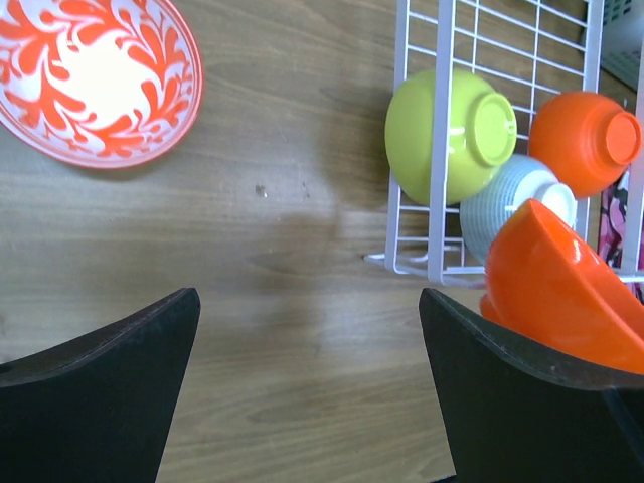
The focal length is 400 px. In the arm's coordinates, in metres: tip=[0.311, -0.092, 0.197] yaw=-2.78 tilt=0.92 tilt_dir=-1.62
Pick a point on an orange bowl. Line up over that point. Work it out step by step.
Orange bowl: pixel (102, 75)
Where the gripper would land: (210, 258)
Offset right in the image ≈ -0.071 m
Offset up in the image ≈ 0.123 m
Image right, in the arm's axes = (cos(yaw), sin(yaw)) = (cos(-2.78), sin(-2.78)) = (-0.935, -0.354)
Image up, in the arm's axes = (-sin(yaw), cos(yaw)) = (0.354, -0.935)
Move = offset right × image right + offset up × image up = -0.071 × (-0.935, -0.354) + 0.123 × (0.354, -0.935) = (0.110, -0.090) m
Target = tip + move = (0.311, -0.092) + (0.110, -0.090) = (0.421, -0.182) m
Distance to move = √(0.110² + (-0.090)²) = 0.142 m
Lined up before moving (within 0.02 m)? 0.142 ≥ 0.02, so no
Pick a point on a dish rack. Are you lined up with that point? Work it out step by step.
Dish rack: pixel (441, 32)
Where the gripper would land: (210, 258)
Offset right in the image ≈ 0.134 m
Offset up in the image ≈ 0.156 m
Image right, in the arm's axes = (cos(yaw), sin(yaw)) = (cos(-2.78), sin(-2.78)) = (-0.935, -0.354)
Image up, in the arm's axes = (-sin(yaw), cos(yaw)) = (0.354, -0.935)
Move = offset right × image right + offset up × image up = 0.134 × (-0.935, -0.354) + 0.156 × (0.354, -0.935) = (-0.070, -0.193) m
Target = tip + move = (0.311, -0.092) + (-0.070, -0.193) = (0.241, -0.285) m
Distance to move = √((-0.070)² + (-0.193)²) = 0.205 m
Lined up (within 0.02 m)? 0.205 ≥ 0.02, so no
